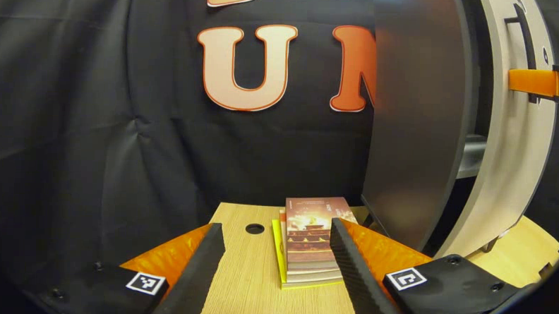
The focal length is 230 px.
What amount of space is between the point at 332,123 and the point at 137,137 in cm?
68.3

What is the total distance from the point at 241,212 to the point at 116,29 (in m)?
0.851

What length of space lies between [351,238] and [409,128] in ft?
1.109

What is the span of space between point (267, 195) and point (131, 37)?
0.835 m

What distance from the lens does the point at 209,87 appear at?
70.1 cm

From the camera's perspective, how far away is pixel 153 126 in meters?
0.727

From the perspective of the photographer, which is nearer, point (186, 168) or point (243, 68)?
point (243, 68)

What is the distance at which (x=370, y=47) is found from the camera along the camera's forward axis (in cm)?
60.2

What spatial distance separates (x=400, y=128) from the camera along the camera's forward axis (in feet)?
1.342

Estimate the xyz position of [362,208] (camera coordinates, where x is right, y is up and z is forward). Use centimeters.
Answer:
(28.7, -21.2, 73.7)

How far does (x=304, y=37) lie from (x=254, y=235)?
0.711 metres

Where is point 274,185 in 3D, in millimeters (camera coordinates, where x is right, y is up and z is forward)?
(-16, -118, 821)

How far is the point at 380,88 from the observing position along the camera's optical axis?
49.4 centimetres

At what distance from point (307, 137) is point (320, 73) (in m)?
0.241

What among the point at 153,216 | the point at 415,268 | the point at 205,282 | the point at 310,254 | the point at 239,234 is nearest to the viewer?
the point at 415,268

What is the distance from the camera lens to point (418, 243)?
30.6cm

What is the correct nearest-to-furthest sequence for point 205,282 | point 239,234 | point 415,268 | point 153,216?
point 415,268, point 205,282, point 239,234, point 153,216

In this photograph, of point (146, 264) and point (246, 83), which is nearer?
point (146, 264)

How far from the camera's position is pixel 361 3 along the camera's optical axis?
0.566 meters

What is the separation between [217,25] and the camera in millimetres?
619

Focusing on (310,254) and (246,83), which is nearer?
(310,254)

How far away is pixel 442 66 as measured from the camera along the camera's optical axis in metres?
0.244

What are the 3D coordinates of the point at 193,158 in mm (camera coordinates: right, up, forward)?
(-328, -13, 825)
